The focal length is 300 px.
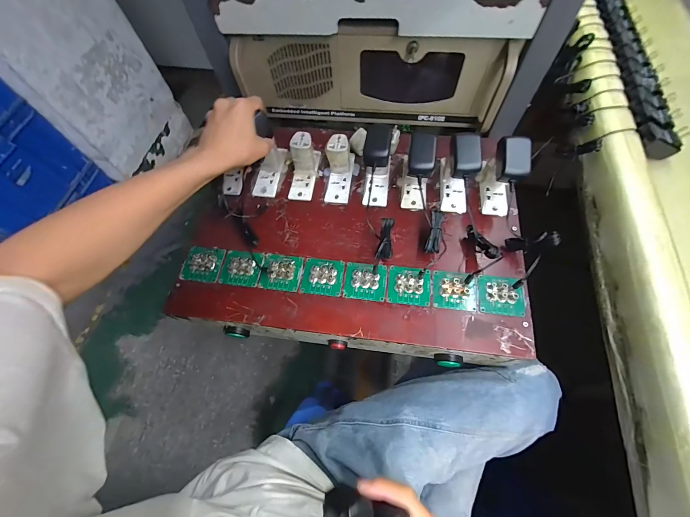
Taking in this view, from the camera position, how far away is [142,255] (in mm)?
1293

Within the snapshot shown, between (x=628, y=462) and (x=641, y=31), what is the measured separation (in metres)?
0.84

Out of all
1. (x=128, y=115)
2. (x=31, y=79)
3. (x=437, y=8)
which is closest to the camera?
(x=437, y=8)

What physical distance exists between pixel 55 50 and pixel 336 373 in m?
1.43

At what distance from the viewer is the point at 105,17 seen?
1.10 meters

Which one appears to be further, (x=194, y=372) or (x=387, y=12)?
(x=194, y=372)

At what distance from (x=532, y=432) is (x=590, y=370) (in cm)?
18.1

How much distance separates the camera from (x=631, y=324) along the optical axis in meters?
0.40

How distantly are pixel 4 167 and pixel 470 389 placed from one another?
4.813 feet

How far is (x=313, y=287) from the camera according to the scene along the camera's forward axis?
0.48 meters

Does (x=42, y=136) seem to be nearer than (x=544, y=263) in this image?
No

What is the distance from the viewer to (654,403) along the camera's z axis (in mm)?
345

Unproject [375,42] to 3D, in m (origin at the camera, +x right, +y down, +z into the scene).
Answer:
(0.049, -0.350, 0.482)

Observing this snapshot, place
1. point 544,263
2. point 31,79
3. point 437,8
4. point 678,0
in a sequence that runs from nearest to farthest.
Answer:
point 437,8 < point 544,263 < point 678,0 < point 31,79

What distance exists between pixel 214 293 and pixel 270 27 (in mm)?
432

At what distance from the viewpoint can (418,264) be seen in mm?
486

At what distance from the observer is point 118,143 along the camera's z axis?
1230 millimetres

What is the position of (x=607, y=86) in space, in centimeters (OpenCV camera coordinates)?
(49.4, -32.5, 55.9)

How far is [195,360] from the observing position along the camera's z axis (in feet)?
3.74

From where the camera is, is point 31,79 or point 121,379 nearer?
point 31,79

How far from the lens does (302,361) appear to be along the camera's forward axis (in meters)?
1.08

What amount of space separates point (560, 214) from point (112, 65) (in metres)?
1.58

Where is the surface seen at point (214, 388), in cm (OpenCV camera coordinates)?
(-48.4, 48.1, 109.7)
